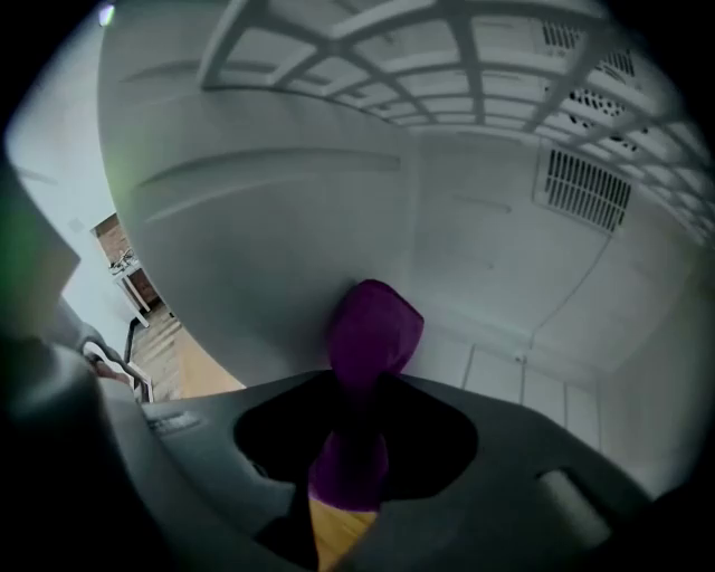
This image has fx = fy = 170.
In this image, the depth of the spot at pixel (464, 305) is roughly 0.18 meters.
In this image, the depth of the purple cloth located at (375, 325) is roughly 0.11 meters.
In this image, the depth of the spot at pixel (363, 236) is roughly 0.13 meters.
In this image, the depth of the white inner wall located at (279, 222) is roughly 0.08 meters.
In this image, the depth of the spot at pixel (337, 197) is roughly 0.10 meters.
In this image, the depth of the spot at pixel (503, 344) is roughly 0.15 meters.
